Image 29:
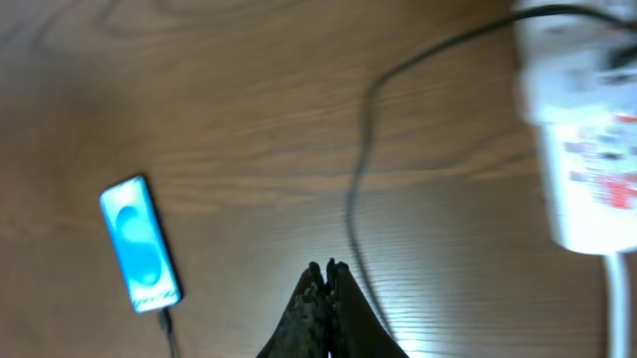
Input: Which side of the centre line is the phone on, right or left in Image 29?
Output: left
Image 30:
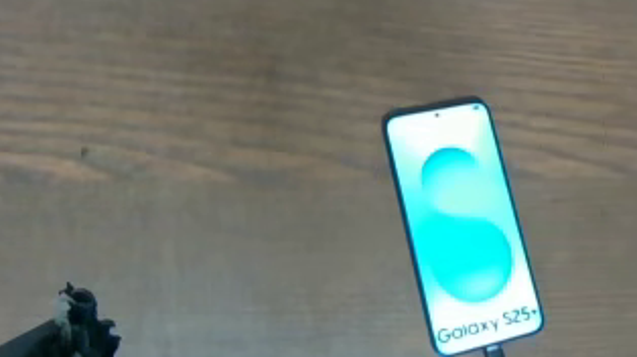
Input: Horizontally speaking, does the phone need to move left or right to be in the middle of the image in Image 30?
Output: left
